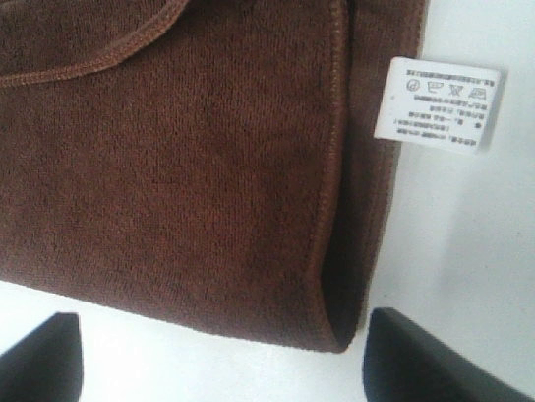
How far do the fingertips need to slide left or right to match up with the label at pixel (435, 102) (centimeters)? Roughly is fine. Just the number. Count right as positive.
5
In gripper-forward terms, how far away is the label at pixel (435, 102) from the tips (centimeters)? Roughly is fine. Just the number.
1
